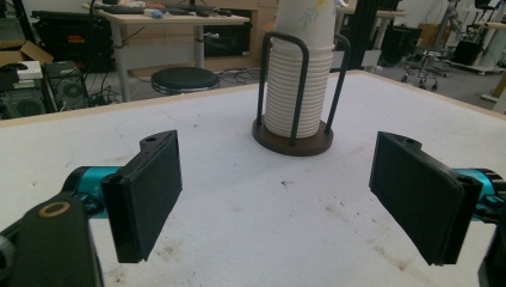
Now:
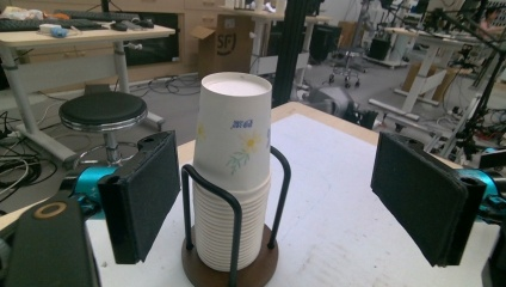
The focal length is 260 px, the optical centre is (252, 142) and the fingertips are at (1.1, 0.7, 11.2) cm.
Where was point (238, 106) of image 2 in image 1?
out of view
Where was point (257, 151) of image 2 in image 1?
[325, 12]
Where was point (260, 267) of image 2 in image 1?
[317, 140]
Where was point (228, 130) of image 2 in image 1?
out of view
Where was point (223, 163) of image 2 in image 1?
[298, 19]
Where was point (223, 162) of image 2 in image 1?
[298, 18]
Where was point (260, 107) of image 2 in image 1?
out of view
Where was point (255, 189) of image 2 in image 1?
[321, 49]
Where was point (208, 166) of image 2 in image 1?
[285, 26]
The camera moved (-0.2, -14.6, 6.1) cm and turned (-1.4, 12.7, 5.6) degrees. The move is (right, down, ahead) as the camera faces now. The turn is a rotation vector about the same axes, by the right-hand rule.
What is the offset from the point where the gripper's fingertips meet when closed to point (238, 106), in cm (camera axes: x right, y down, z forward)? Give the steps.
Match in image 1: out of view, so can't triangulate
Estimated depth ≈ 17.7 cm
Right of the camera = (x - centre x) × depth / focal length = (238 - 252) × 17.7 / 260 = -1.0 cm
Down from the camera = (y - centre y) × depth / focal length = (106 - 142) × 17.7 / 260 = -2.5 cm
Offset = (right, down, depth) - fingertips = (-1.0, -2.5, 17.7) - (1.1, 0.7, 11.2) = (-2.1, -3.2, 6.5) cm
Between the fingers? no
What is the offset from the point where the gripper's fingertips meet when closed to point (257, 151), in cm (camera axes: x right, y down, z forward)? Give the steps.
Match in image 1: (325, 12)
Lens distortion: small
Corrected for the turn = (325, 12) rotated by (1.4, -12.7, -5.6) degrees = (253, 5)
Shift in y = 5 - 151 = -146 px
Pixels from centre = 5 - 142 = -137 px
Depth = (focal length × move down - pixels from centre × move ahead) / shift = (260 × (-14.6) - (-137) × 6.1) / (-146) = (-3796 - (-835.7)) / (-146) = -2960.3 / (-146) = 20.3 cm
Right of the camera = (x - centre x) × depth / focal length = (257 - 252) × 20.3 / 260 = 0.4 cm
Down from the camera = (y - centre y) × depth / focal length = (151 - 142) × 20.3 / 260 = 0.7 cm
Offset = (right, down, depth) - fingertips = (0.4, 0.7, 20.3) - (1.1, 0.7, 11.2) = (-0.7, 0.0, 9.1) cm
Between the fingers? no
